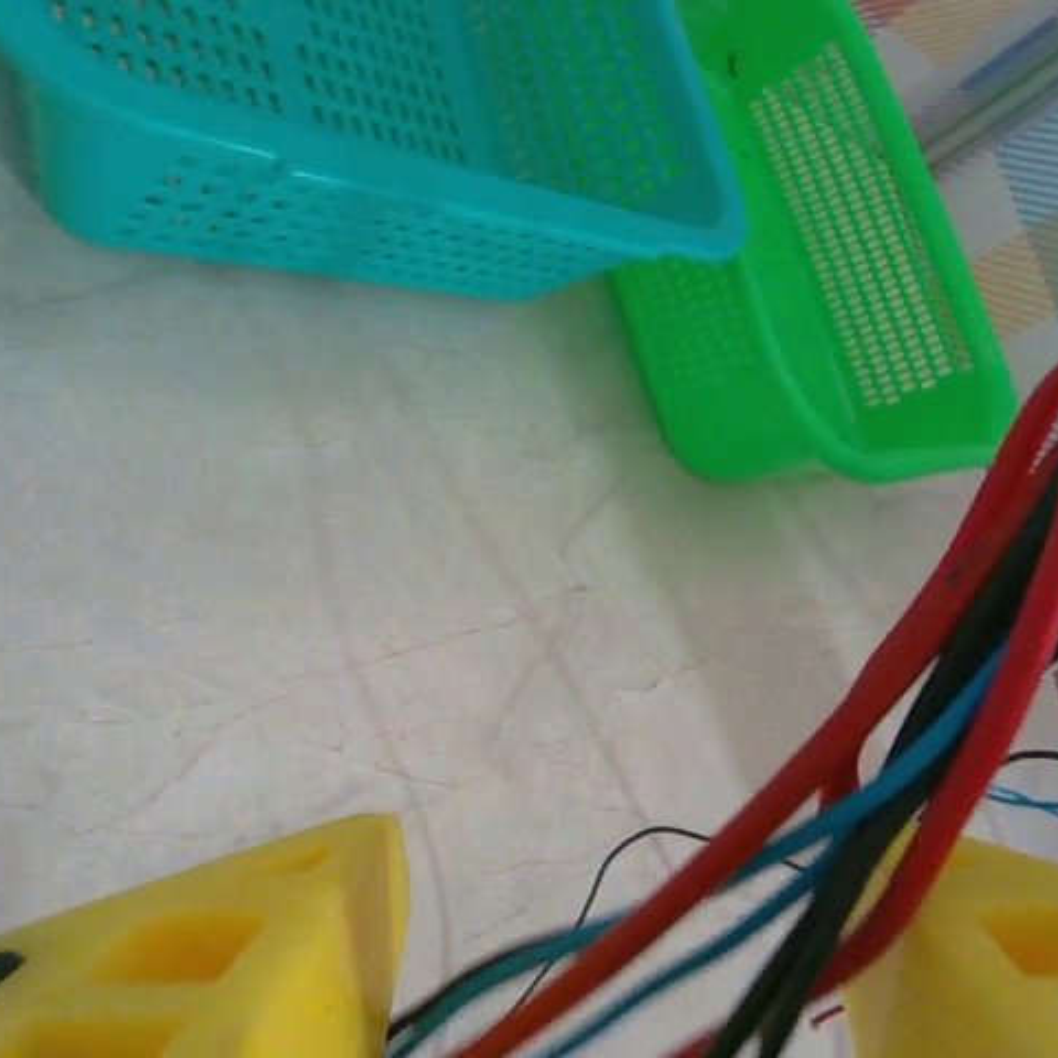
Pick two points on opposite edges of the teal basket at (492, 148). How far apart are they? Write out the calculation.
True size ≈ 24.2 cm
Edges: (34, 148), (724, 148)
Size in pixels = 724 − 34 = 690 px
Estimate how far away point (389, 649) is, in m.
0.303
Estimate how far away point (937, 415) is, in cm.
54.4
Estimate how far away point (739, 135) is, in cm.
60.5
